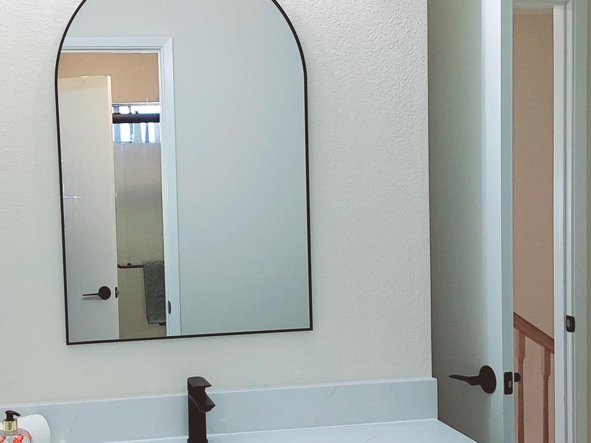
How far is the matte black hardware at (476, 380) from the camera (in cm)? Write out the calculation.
Edges: (450, 374), (494, 392)
Real size ≈ 12.0 cm
Size in the image = sqrt((494 - 450)^2 + (392 - 374)^2) = 48 px
Focal length ≈ 820 px
Depth = focal length * real size / size in the image = 820 * 12.0 / 48 = 205.0 cm
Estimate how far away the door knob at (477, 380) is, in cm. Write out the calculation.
Edges: (450, 374), (494, 392)
Real size ≈ 12.1 cm
Size in the image = sqrt((494 - 450)^2 + (392 - 374)^2) = 48 px
Depth = focal length * real size / size in the image = 820 * 12.1 / 48 = 206.7 cm
